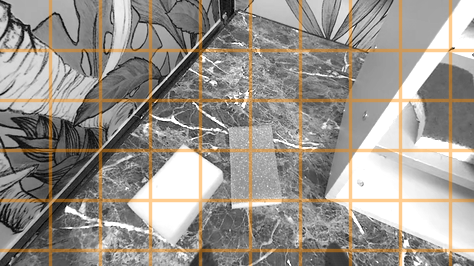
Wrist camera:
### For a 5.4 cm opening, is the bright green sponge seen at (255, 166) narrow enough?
No.

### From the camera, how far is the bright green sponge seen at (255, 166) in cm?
36.0

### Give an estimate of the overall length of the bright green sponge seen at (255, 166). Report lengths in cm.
11.6

